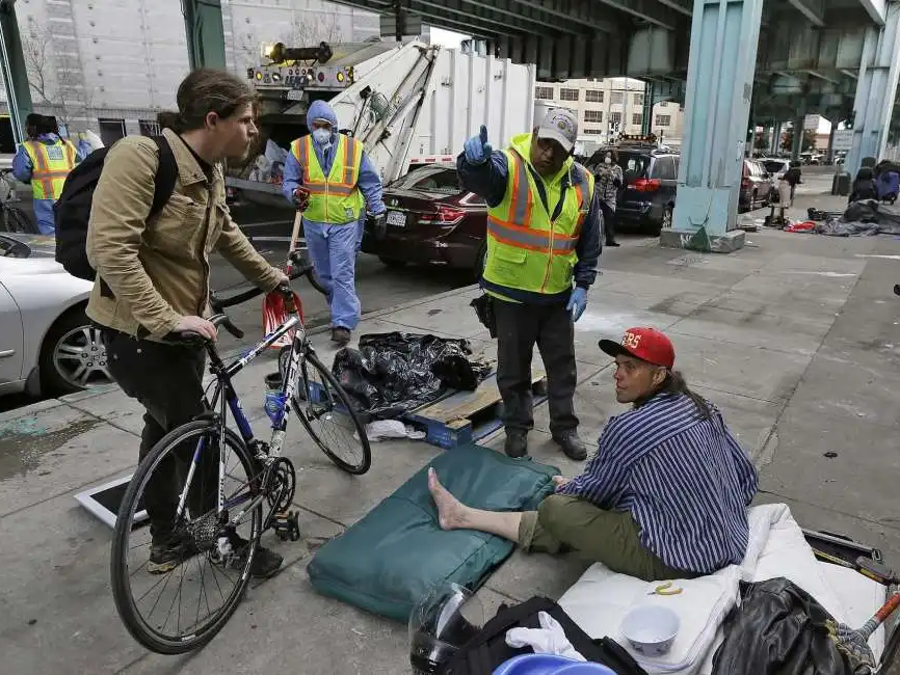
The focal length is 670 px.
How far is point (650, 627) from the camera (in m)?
2.092
